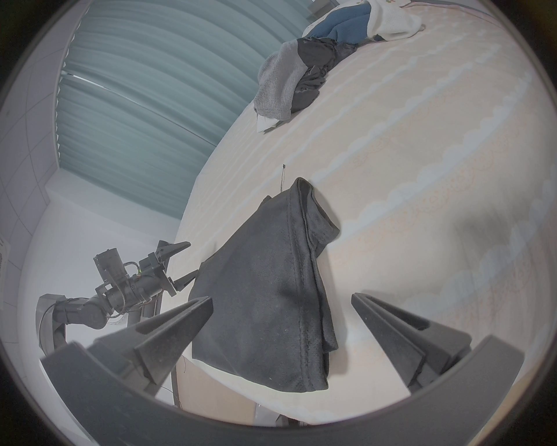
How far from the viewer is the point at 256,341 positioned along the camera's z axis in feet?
0.405

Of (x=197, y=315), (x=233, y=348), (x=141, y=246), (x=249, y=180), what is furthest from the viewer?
(x=141, y=246)

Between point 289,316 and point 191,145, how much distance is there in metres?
1.901

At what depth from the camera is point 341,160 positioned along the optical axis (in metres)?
0.151

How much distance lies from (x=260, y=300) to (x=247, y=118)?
818mm

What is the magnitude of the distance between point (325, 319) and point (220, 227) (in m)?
0.307

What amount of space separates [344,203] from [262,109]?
0.278 metres

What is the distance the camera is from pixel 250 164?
34.2 cm

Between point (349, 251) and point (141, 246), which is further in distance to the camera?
point (141, 246)

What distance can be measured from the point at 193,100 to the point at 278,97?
57.99 inches

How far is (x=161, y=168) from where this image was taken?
157.9 centimetres

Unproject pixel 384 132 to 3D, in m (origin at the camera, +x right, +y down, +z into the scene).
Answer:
(0.108, -0.092, 0.119)

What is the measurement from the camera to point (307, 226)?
0.139 metres

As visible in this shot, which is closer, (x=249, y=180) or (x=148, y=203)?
(x=249, y=180)

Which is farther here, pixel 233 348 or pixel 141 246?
pixel 141 246

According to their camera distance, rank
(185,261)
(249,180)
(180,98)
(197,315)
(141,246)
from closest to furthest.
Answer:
(197,315) → (249,180) → (185,261) → (180,98) → (141,246)

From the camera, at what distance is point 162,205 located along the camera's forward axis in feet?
6.817

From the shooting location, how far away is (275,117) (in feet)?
0.902

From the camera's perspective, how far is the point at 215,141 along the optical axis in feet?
4.797

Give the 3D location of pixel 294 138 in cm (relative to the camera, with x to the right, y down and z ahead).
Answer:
(2.9, -14.8, 24.0)

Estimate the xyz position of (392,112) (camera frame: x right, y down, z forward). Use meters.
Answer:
(0.124, -0.120, 0.116)

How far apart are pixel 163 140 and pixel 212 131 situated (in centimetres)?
59.7

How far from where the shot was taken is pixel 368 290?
9.2 centimetres
